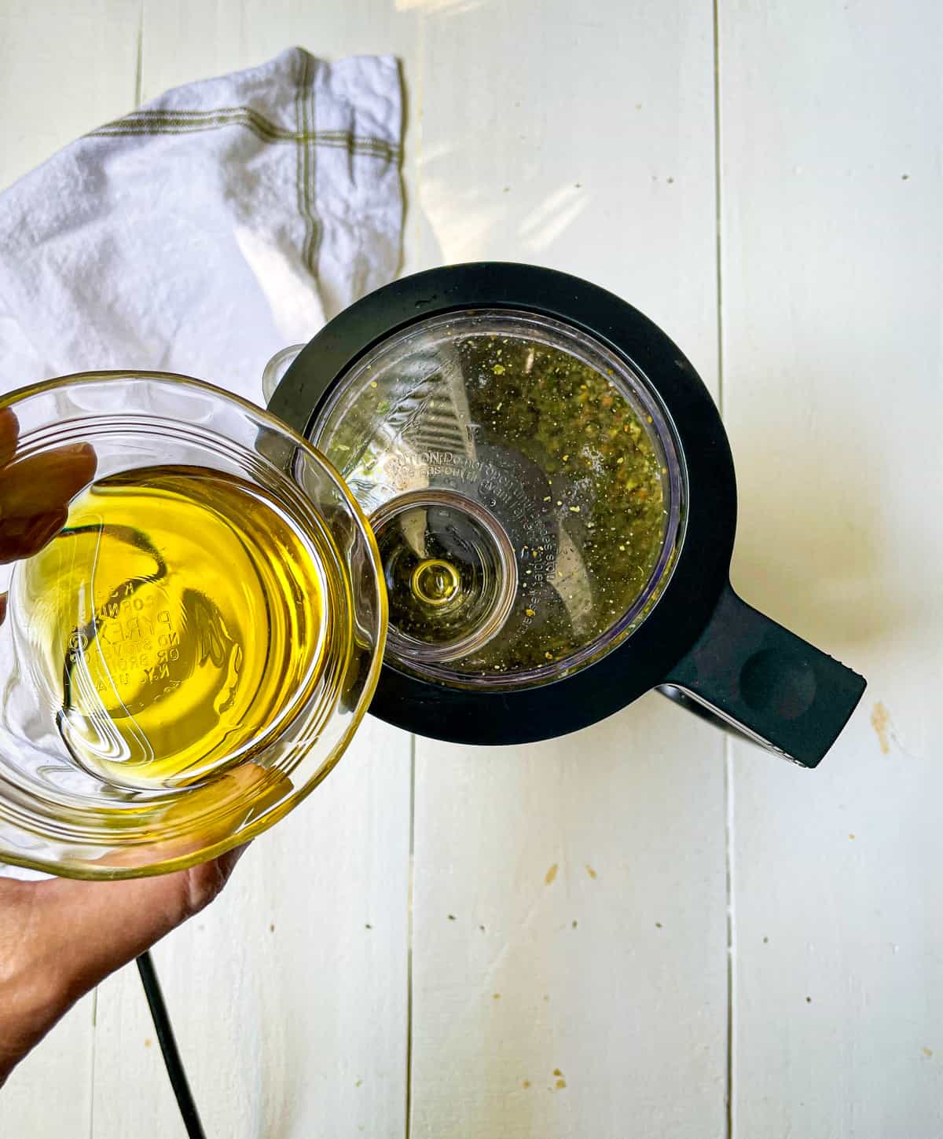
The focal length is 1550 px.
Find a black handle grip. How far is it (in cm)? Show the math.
Pixel: (768, 681)
Endpoints: (699, 640), (843, 726)
Apparent size = sqrt((843 - 699)**2 + (726 - 640)**2) = 168 px
True size ~ 4.3 cm
Depth = focal length * true size / apparent size = 1550 * 4.3 / 168 = 39.7 cm
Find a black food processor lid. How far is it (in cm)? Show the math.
Pixel: (547, 513)
Endpoints: (360, 303), (802, 763)
Apparent size = sqrt((802 - 360)**2 + (763 - 303)**2) = 638 px
True size ~ 17.3 cm
Depth = focal length * true size / apparent size = 1550 * 17.3 / 638 = 42.0 cm
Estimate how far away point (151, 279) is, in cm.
49.8
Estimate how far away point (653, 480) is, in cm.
42.3
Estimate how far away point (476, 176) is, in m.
0.511
